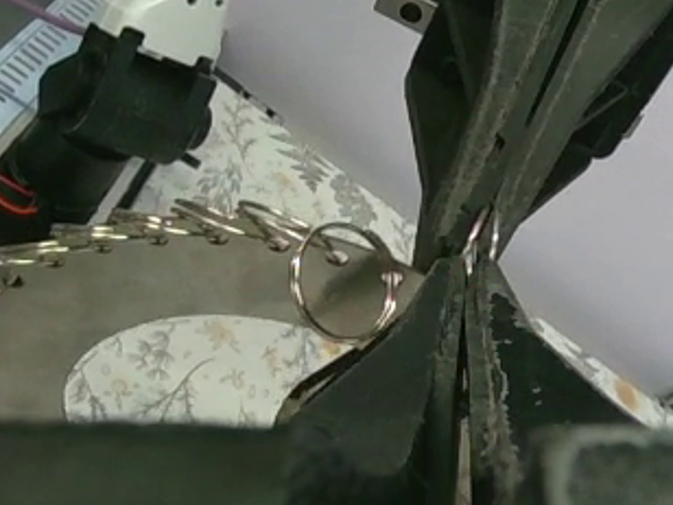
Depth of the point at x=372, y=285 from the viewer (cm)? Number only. 17.0
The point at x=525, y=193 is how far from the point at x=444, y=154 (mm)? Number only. 32
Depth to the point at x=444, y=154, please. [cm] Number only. 19.6
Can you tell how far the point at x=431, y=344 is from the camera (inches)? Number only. 4.1
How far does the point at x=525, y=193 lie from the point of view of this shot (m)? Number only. 0.169
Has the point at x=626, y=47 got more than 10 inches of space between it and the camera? no
